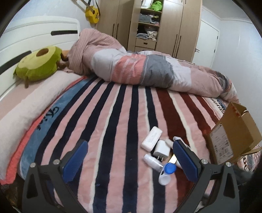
> Estimate how far the blue-capped case near (166, 174) lies from the white charger plug near (161, 149) in the physical scene. (in centimeters)
7.2
> width of the white power bank near (151, 138)? (in centimeters)
3.5
> The striped blanket near (114, 131) or the white charger plug near (161, 149), farther from camera?
striped blanket
